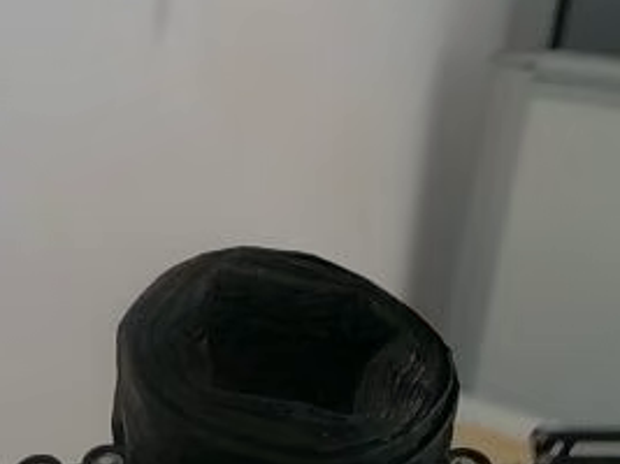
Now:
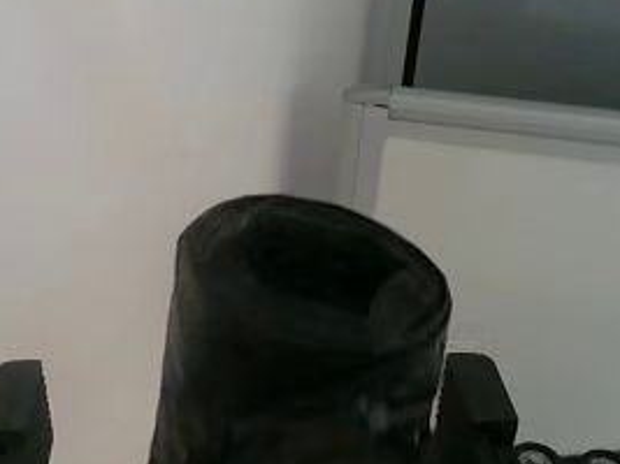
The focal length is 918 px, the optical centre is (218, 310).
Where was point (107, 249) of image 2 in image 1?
[276, 183]
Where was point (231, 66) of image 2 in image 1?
[389, 26]
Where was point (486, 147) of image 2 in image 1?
out of view
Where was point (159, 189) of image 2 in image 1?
[321, 133]
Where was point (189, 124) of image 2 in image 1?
[350, 77]
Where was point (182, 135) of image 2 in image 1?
[343, 87]
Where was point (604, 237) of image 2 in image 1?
out of view
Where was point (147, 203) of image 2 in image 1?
[311, 145]
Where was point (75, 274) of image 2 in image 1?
[249, 201]
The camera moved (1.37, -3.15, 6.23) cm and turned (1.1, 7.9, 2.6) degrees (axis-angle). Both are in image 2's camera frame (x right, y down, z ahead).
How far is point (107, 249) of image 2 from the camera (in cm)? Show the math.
Same point in image 1: (276, 183)
Lens distortion: small
With the camera's turn undone = (276, 183) rotated by (-1.1, -7.9, -2.6) degrees = (144, 201)
Disparity in y = 201 - 249 = -48 px
Pixels from centre = 201 - 310 = -109 px
Depth = (focal length · move down - pixels from centre · move ahead) / disparity = (918 · (-3.15) - (-109) · 6.23) / (-48) = (-2891.7 - (-679.07)) / (-48) = -2212.63 / (-48) = 46.1 cm
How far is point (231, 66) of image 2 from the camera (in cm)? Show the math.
Same point in image 1: (389, 26)
Lens distortion: small
With the camera's turn undone = (389, 26) rotated by (-1.1, -7.9, -2.6) degrees = (248, 45)
Disparity in y = 45 - 66 = -21 px
Pixels from centre = 45 - 310 = -265 px
Depth = (focal length · move down - pixels from centre · move ahead) / disparity = (918 · (-3.15) - (-265) · 6.23) / (-21) = (-2891.7 - (-1650.95)) / (-21) = -1240.75 / (-21) = 59.1 cm
